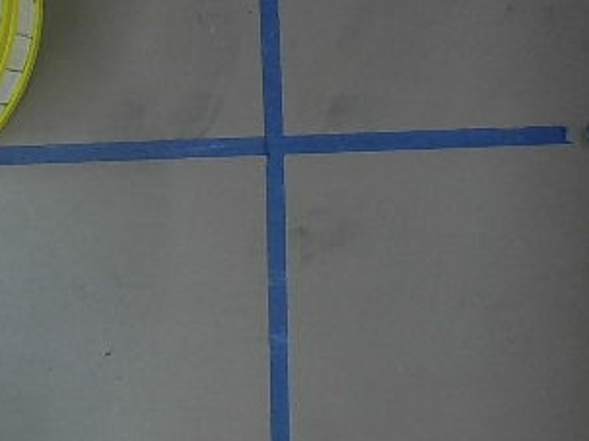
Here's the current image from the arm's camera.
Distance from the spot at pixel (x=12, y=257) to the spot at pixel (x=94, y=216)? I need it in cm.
~4.9 centimetres
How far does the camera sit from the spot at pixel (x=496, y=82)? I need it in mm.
~480 millimetres
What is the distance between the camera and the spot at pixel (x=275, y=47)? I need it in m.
~0.467 metres
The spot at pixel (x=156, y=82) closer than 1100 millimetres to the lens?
yes
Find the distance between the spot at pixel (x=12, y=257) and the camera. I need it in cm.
~46.8 centimetres
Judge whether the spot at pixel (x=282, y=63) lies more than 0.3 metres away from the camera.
yes
